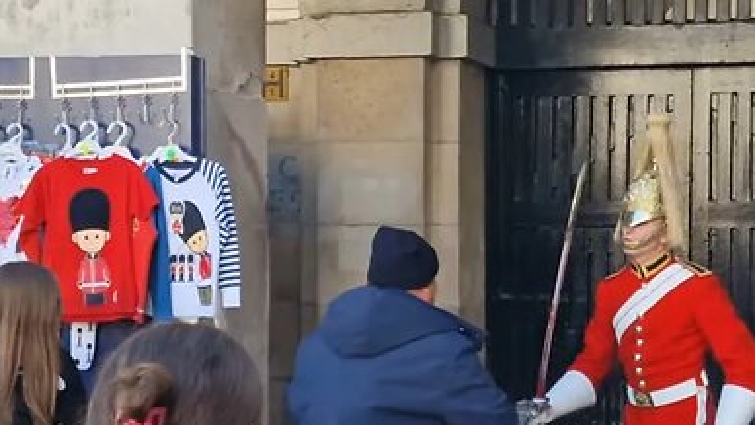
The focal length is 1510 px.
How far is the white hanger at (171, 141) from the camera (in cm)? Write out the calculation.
Endpoints: (172, 102), (172, 162)
Physical size ≈ 17.8 cm
Size in the image = 162 - 102 = 60 px
Distance from the camera = focal length * physical size / size in the image = 1510 * 17.8 / 60 = 448.0 cm
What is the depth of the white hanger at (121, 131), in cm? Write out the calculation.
Endpoints: (119, 96), (119, 155)
Physical size ≈ 17.7 cm
Size in the image = 155 - 96 = 59 px
Distance from the camera = focal length * physical size / size in the image = 1510 * 17.7 / 59 = 453.0 cm
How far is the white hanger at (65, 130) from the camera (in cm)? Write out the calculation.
Endpoints: (61, 101), (71, 150)
Physical size ≈ 15.1 cm
Size in the image = sqrt((71 - 61)^2 + (150 - 101)^2) = 50 px
Distance from the camera = focal length * physical size / size in the image = 1510 * 15.1 / 50 = 456.0 cm
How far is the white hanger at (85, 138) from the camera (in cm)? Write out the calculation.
Endpoints: (88, 118), (88, 157)
Physical size ≈ 11.7 cm
Size in the image = 157 - 118 = 39 px
Distance from the camera = focal length * physical size / size in the image = 1510 * 11.7 / 39 = 453.0 cm
